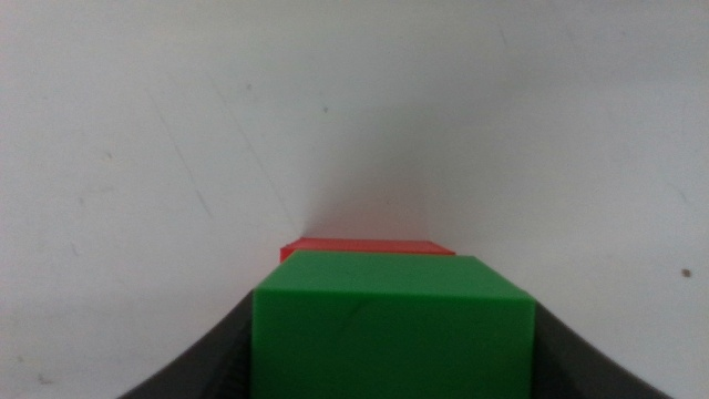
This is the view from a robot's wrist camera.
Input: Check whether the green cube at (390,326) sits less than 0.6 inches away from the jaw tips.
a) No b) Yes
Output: a
